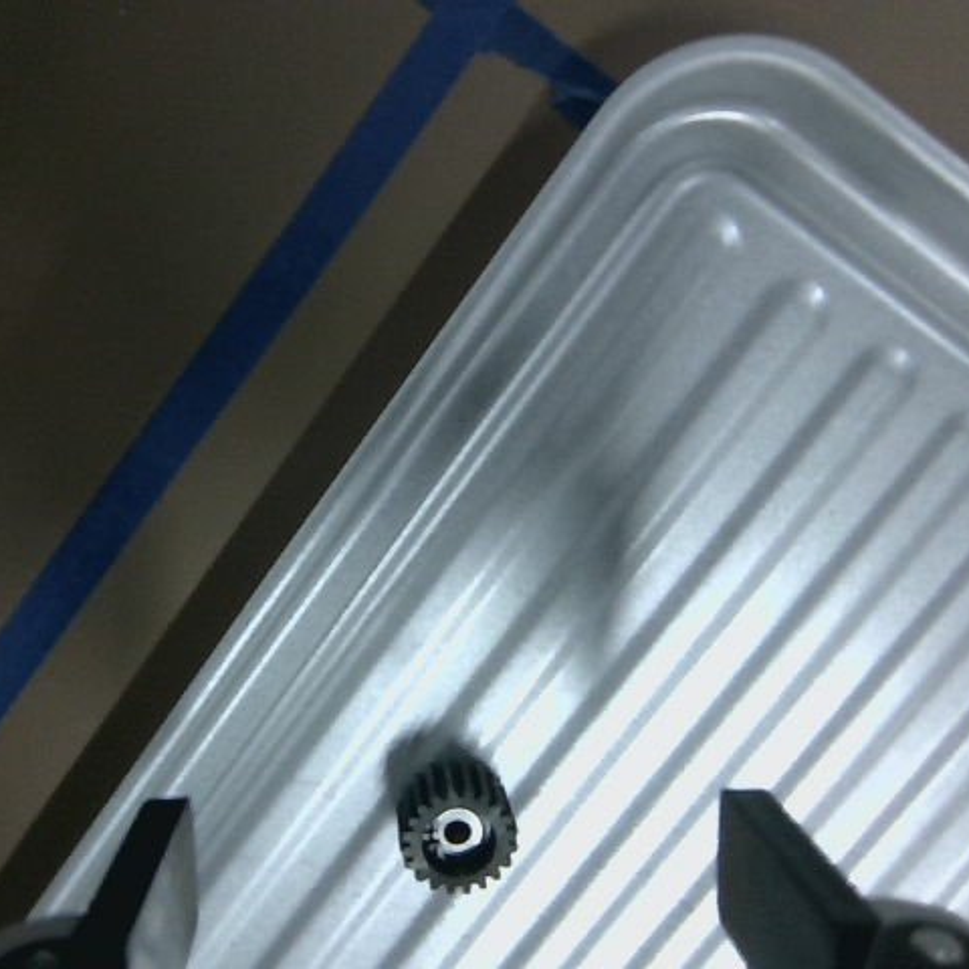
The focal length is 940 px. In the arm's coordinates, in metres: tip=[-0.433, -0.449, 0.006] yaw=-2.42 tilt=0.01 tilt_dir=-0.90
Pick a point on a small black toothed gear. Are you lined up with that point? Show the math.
Small black toothed gear: pixel (455, 816)
Going straight down, the gripper lands at: (449, 811)
Gap right in the image ~ 0.001 m
Gap up in the image ~ -0.002 m
Image right, in the arm's axes = (cos(yaw), sin(yaw)) = (cos(-2.42), sin(-2.42)) = (-0.751, -0.661)
Image up, in the arm's axes = (-sin(yaw), cos(yaw)) = (0.661, -0.751)
Move = gap right * image right + gap up * image up = 0.001 * (-0.751, -0.661) + (-0.002) * (0.661, -0.751) = (-0.002, 0.001) m
Goal = tip + move = (-0.433, -0.449) + (-0.002, 0.001) = (-0.435, -0.448) m
Length of the move = sqrt((-0.002)**2 + 0.001**2) = 0.002 m
Lined up (within 0.02 m)? 0.002 < 0.02, so yes
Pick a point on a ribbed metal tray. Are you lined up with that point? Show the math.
Ribbed metal tray: pixel (671, 540)
Going straight down, the gripper lands at: (449, 811)
Gap right in the image ~ 0.040 m
Gap up in the image ~ 0.046 m
Image right, in the arm's axes = (cos(yaw), sin(yaw)) = (cos(-2.42), sin(-2.42)) = (-0.751, -0.661)
Image up, in the arm's axes = (-sin(yaw), cos(yaw)) = (0.661, -0.751)
Move = gap right * image right + gap up * image up = 0.040 * (-0.751, -0.661) + 0.046 * (0.661, -0.751) = (0.000, -0.061) m
Goal = tip + move = (-0.433, -0.449) + (0.000, -0.061) = (-0.433, -0.510) m
Length of the move = sqrt(0.000**2 + (-0.061)**2) = 0.061 m
Lined up (within 0.02 m)? 0.061 >= 0.02, so no
